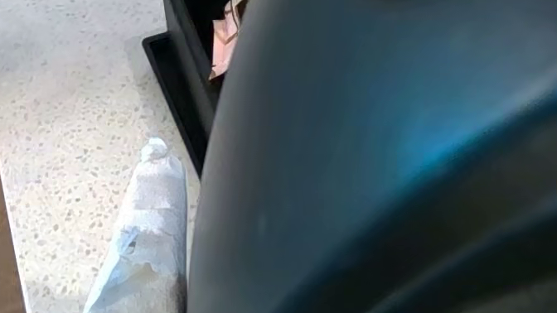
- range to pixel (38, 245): 26 cm
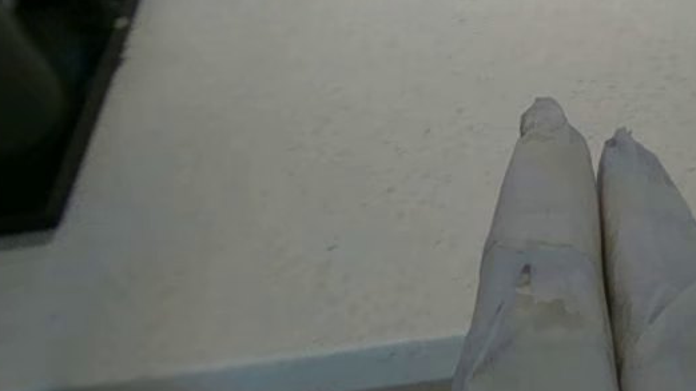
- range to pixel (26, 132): 56 cm
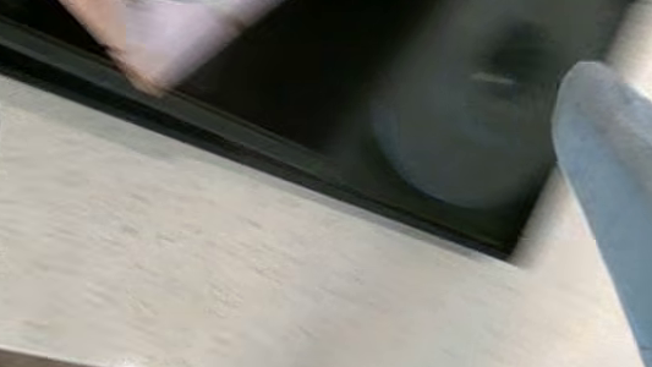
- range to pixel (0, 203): 28 cm
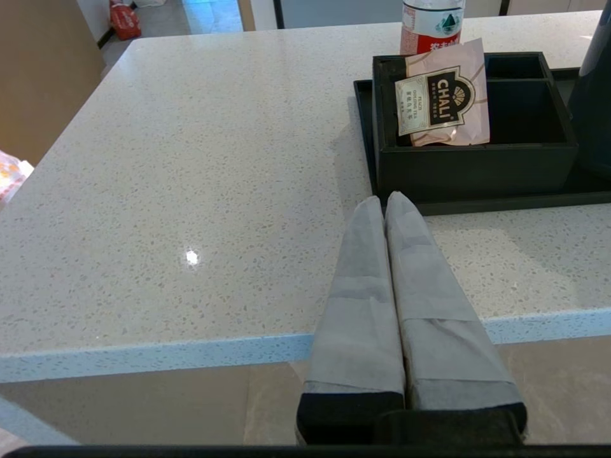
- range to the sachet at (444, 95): 35 cm
